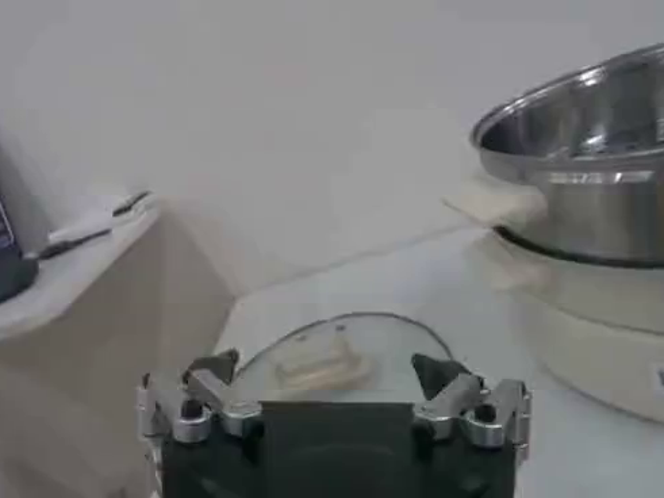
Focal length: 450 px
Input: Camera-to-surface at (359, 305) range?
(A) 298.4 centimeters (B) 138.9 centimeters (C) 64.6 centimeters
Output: C
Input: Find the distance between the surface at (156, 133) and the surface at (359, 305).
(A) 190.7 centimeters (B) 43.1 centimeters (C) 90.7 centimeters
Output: B
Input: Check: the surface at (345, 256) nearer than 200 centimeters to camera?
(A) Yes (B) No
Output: A
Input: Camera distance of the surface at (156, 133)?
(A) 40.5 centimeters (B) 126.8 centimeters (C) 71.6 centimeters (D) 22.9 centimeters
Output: C
